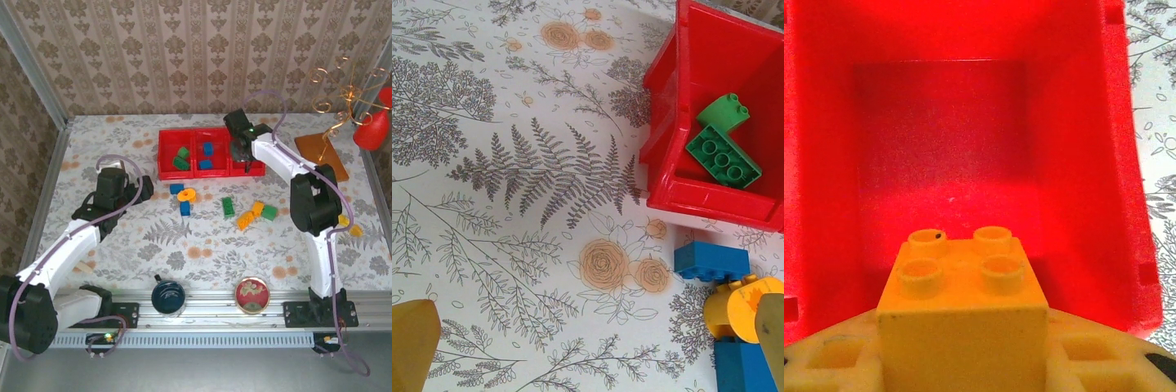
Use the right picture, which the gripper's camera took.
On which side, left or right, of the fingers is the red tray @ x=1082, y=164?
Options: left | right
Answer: right
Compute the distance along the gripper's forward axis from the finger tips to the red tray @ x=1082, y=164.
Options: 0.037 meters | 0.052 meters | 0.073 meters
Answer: 0.052 meters
